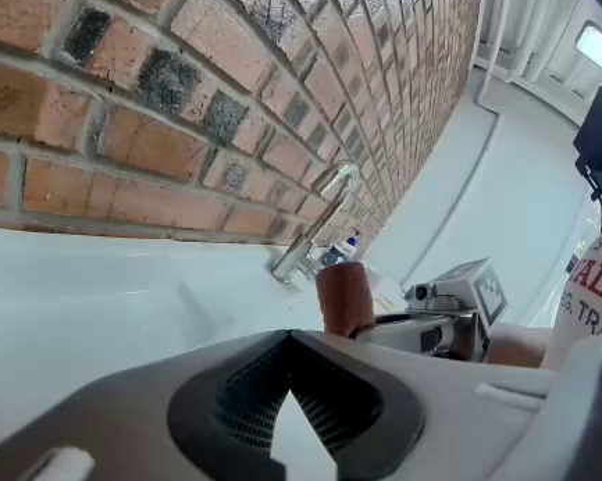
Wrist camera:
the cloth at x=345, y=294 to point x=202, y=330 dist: 7 inches
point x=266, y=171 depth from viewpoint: 12 inches
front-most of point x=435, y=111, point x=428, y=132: point x=435, y=111
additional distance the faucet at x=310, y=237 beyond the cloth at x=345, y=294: 9 inches
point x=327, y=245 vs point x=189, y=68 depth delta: 26 inches
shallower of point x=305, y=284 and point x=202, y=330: point x=202, y=330
